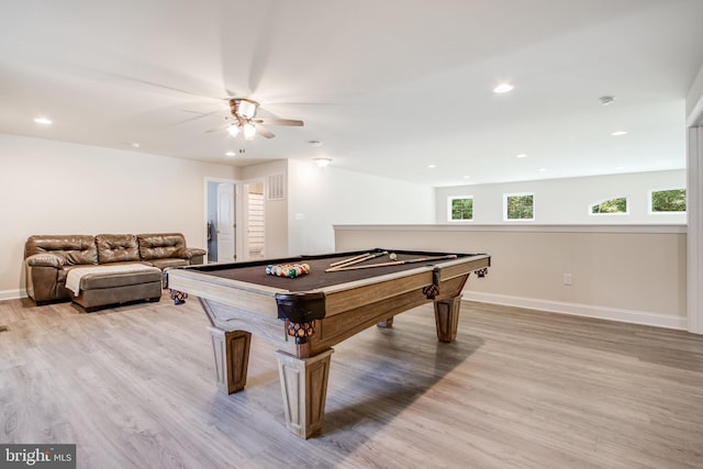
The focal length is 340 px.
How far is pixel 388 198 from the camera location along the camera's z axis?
29.7ft

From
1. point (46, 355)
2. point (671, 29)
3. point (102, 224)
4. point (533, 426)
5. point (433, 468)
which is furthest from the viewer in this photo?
point (102, 224)

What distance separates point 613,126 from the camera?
439 cm

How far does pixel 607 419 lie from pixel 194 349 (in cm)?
293

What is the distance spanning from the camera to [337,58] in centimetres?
257

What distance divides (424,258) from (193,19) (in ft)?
8.09

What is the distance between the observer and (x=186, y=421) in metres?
1.87

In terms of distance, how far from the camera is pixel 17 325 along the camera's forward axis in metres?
3.60

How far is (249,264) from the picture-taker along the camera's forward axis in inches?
105

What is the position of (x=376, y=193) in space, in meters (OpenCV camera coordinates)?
(0.62, -1.02, 8.61)

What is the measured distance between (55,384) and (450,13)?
3458mm

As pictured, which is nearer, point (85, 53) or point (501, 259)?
point (85, 53)

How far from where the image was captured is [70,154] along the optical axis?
17.4ft

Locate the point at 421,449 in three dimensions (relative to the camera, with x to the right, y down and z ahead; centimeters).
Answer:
(33, 103, 163)

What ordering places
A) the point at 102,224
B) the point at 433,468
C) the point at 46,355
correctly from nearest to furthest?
1. the point at 433,468
2. the point at 46,355
3. the point at 102,224

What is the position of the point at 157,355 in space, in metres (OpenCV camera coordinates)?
(-1.58, 0.99, 2.79)

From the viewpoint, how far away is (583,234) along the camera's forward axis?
4008mm

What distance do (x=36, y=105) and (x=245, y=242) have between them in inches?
168

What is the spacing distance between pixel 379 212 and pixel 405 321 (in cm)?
515

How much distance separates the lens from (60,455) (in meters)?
1.60

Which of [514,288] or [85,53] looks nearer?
[85,53]

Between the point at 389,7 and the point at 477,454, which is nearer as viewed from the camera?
the point at 477,454

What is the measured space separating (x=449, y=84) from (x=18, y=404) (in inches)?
150
